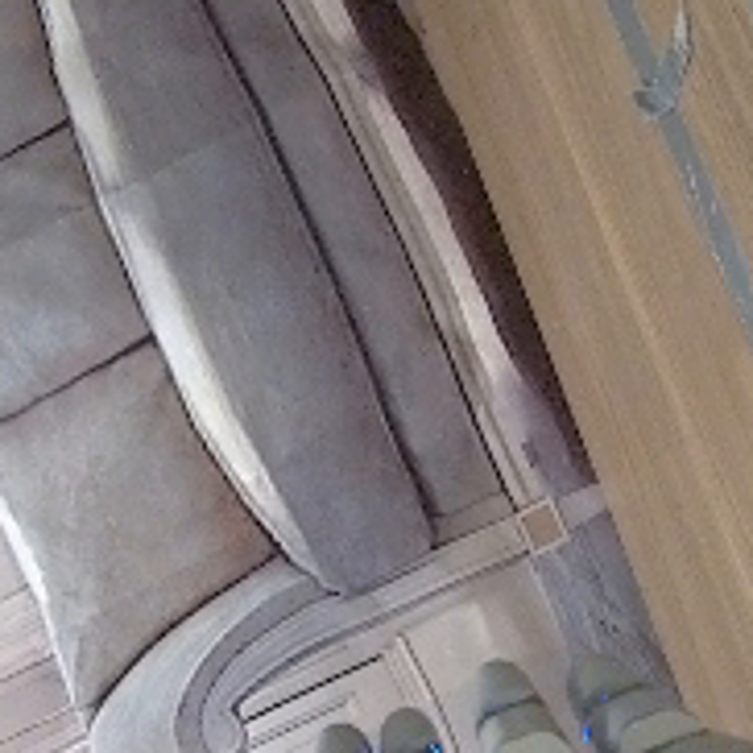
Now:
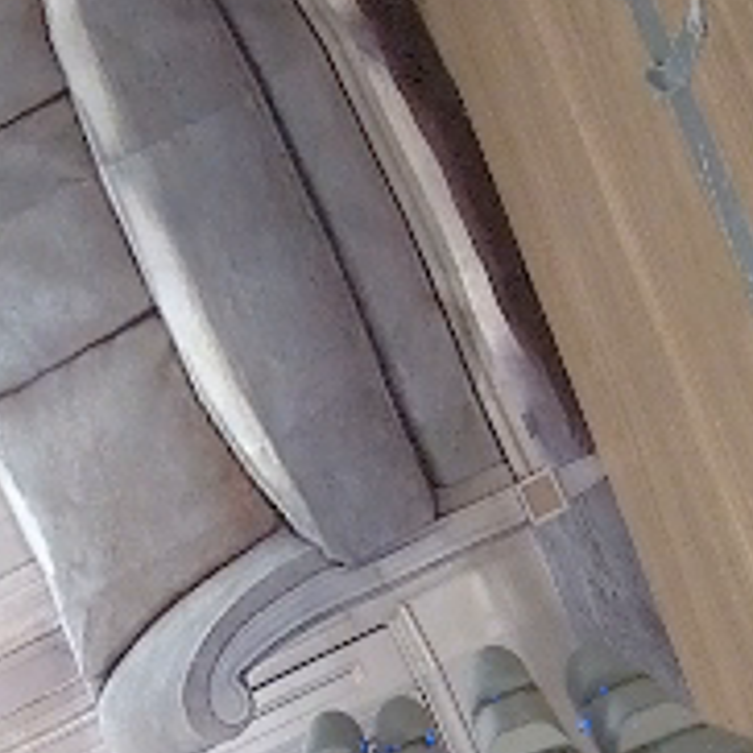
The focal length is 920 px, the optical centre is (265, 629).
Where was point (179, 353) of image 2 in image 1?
[175, 381]
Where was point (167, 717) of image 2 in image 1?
[159, 748]
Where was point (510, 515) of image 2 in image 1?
[510, 545]
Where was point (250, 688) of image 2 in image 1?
[242, 720]
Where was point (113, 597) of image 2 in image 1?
[106, 626]
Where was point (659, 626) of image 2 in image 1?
[661, 658]
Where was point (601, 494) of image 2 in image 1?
[602, 525]
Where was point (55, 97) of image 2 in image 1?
[58, 127]
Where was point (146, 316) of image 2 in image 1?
[143, 343]
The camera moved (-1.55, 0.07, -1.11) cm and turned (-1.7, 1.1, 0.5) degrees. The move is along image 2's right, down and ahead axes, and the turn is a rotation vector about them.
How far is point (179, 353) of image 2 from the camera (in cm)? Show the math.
In image 1: (175, 381)
Lens distortion: small, but non-square pixels can throw off triangulation
Depth by eye ≈ 63.3 cm
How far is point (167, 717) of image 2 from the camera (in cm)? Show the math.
In image 1: (159, 748)
Lens distortion: small, but non-square pixels can throw off triangulation
Depth by eye ≈ 62.2 cm
